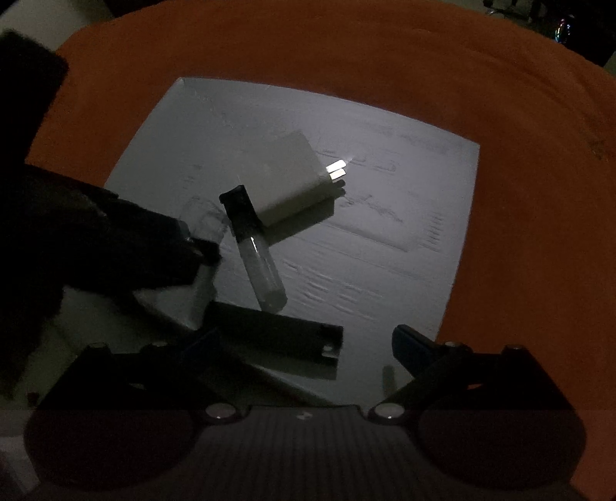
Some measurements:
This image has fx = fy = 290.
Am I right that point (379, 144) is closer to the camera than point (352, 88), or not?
yes
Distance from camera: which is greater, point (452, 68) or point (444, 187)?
point (452, 68)
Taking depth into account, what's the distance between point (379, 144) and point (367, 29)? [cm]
26.0 centimeters
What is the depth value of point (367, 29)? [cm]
32.1 centimeters
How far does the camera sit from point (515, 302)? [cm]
21.2 centimeters
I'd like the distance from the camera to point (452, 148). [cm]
22.9 centimeters
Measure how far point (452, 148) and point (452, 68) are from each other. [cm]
17.1 centimeters
